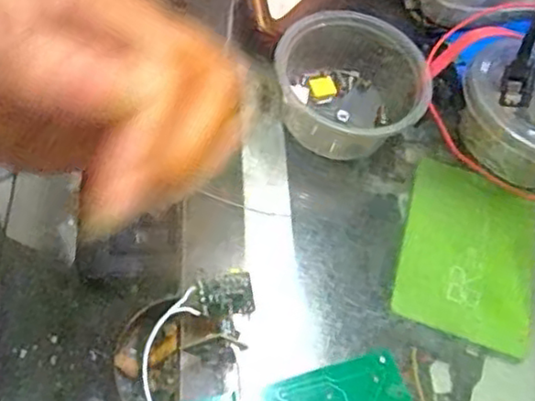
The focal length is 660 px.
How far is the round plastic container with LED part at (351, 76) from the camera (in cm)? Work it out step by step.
Endpoints: (276, 83), (431, 83)
Actual span ≈ 8.2 cm
Apparent span = 431 - 276 = 155 px
Depth = focal length · actual span / apparent span = 660 · 8.2 / 155 = 34.9 cm
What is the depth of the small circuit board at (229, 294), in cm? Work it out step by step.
Endpoints: (197, 294), (253, 294)
Actual span ≈ 2.3 cm
Apparent span = 253 - 197 = 56 px
Depth = focal length · actual span / apparent span = 660 · 2.3 / 56 = 27.1 cm
